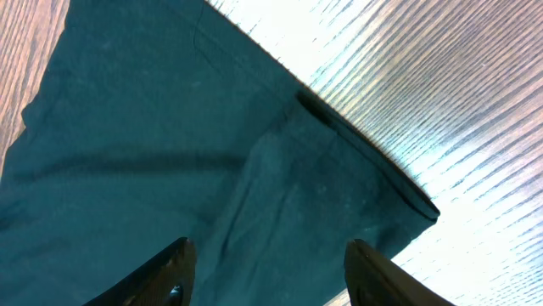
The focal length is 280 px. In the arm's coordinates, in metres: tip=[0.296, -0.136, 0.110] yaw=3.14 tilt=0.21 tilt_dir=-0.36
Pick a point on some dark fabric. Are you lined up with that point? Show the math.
Dark fabric: pixel (172, 148)
Where the gripper would land: (301, 144)
Error right in the picture ≈ -0.107 m
Error up in the picture ≈ -0.011 m
Picture right, in the arm's axes = (cos(yaw), sin(yaw)) = (cos(3.14), sin(3.14)) = (-1.000, 0.002)
Picture up, in the arm's axes = (-sin(yaw), cos(yaw)) = (-0.002, -1.000)
Move = error right × picture right + error up × picture up = -0.107 × (-1.000, 0.002) + (-0.011) × (-0.002, -1.000) = (0.107, 0.011) m
Goal = tip + move = (0.296, -0.136) + (0.107, 0.011) = (0.403, -0.125) m
Distance to move = √(0.107² + 0.011²) = 0.108 m
Lined up (within 0.02 m)? 0.108 ≥ 0.02, so no
